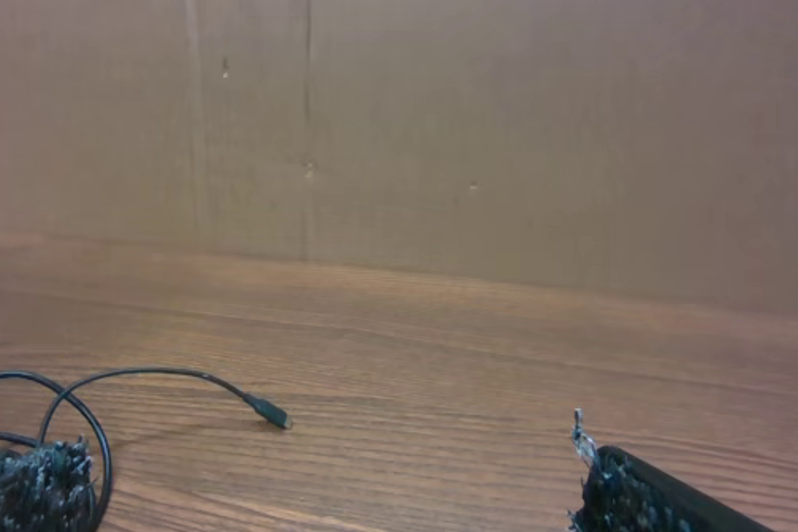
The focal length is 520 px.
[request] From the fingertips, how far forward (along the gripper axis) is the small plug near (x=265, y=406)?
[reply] 23.9 centimetres
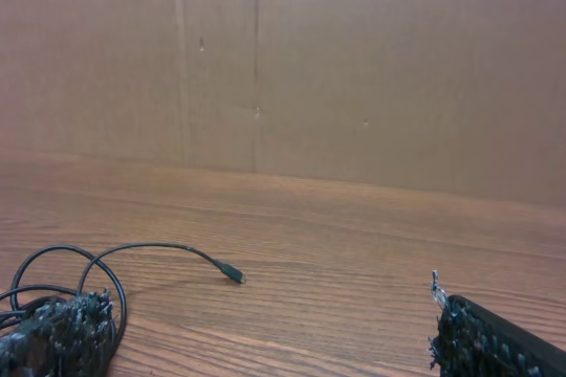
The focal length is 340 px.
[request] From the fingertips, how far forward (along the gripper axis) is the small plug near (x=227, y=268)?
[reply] 23.9 centimetres
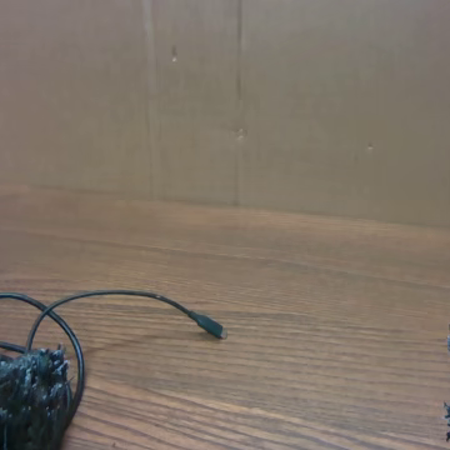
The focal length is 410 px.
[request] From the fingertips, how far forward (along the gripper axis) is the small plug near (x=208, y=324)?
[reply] 23.6 centimetres
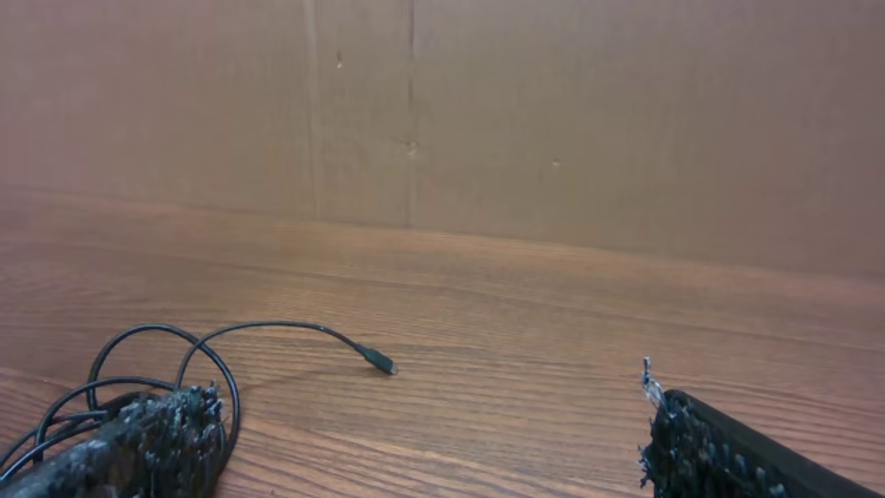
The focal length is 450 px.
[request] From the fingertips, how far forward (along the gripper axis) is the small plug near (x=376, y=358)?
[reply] 23.6 centimetres
